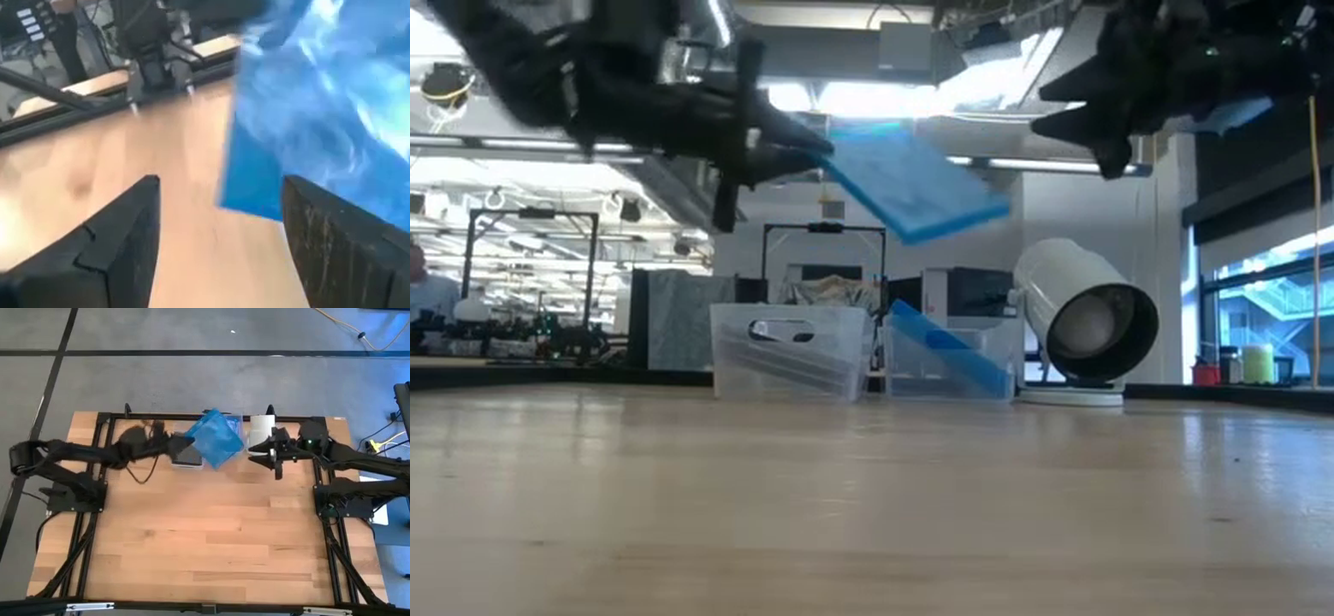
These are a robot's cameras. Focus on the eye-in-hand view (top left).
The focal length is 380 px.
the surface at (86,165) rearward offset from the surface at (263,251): 19.9 cm
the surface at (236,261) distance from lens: 38.3 cm
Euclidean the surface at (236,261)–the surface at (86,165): 30.6 cm
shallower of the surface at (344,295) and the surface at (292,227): the surface at (344,295)
